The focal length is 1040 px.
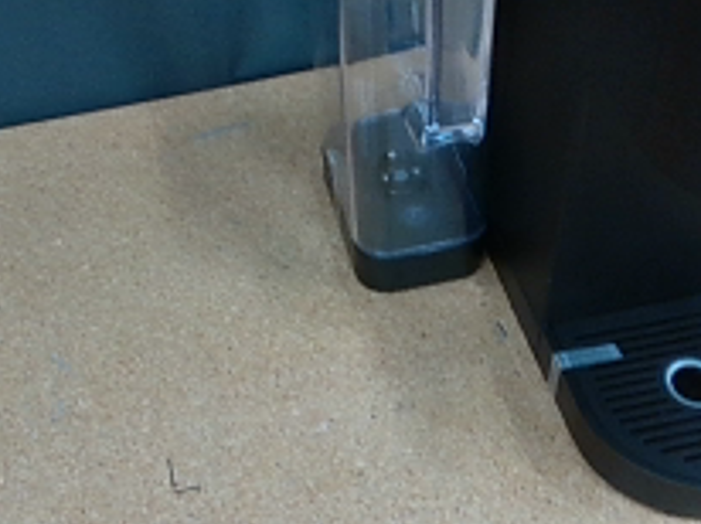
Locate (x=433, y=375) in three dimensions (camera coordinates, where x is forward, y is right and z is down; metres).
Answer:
(0.558, 0.045, 0.061)

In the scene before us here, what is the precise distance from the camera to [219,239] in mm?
630

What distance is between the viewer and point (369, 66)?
0.484 meters

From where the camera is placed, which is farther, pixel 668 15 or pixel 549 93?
pixel 549 93

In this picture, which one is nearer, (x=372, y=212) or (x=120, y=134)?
(x=372, y=212)

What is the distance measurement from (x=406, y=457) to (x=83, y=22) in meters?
0.361

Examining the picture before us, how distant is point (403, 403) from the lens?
547 mm

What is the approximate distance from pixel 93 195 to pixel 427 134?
28.1 cm

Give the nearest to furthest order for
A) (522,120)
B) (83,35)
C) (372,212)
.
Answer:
(522,120), (372,212), (83,35)

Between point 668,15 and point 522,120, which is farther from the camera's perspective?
point 522,120

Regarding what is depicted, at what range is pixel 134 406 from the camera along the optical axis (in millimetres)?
551

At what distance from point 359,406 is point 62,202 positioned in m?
0.245

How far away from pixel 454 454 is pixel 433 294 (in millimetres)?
105

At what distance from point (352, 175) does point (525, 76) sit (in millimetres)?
106

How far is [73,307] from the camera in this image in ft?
1.964

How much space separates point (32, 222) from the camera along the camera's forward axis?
25.39 inches

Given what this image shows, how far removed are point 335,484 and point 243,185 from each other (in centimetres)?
22.4

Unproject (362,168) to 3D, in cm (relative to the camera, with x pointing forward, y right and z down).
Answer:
(53.5, 0.6, -4.8)

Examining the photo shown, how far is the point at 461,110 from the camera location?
0.452 meters

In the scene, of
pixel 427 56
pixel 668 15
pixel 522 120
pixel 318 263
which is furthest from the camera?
pixel 318 263

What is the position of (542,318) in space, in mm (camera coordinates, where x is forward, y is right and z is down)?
(539, 99, 29)

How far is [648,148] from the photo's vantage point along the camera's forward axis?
1.223 ft

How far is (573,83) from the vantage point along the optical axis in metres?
0.428
